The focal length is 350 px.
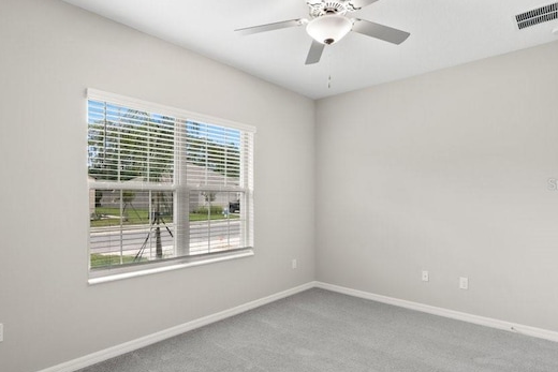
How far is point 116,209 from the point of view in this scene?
112 inches

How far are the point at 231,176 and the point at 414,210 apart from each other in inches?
84.7

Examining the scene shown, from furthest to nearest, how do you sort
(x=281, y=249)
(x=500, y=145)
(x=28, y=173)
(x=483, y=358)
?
(x=281, y=249), (x=500, y=145), (x=483, y=358), (x=28, y=173)

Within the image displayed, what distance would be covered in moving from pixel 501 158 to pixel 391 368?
230cm

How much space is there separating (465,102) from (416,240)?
1595 mm

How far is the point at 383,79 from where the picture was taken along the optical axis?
4198 mm

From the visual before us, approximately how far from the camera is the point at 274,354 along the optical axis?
9.31 feet

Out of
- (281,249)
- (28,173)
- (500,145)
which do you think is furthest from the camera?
(281,249)

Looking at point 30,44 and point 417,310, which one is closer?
point 30,44

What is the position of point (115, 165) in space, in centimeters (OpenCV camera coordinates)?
(-135, -17, 282)

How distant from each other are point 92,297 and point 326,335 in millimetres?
2049

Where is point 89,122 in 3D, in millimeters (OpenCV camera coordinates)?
(-1483, -495, 2662)

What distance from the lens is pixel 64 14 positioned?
2505 mm

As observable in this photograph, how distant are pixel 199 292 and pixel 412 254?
2442mm

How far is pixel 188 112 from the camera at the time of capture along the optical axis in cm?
332

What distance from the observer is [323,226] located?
4.88 m

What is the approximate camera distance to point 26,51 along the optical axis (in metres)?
2.32

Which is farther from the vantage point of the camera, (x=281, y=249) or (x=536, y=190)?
(x=281, y=249)

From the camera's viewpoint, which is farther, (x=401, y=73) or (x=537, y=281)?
(x=401, y=73)

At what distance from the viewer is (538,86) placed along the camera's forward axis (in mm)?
3309

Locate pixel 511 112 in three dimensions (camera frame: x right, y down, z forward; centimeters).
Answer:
(226, -72, 345)

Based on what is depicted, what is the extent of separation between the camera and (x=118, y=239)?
2835 millimetres

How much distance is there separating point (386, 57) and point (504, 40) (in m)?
1.01
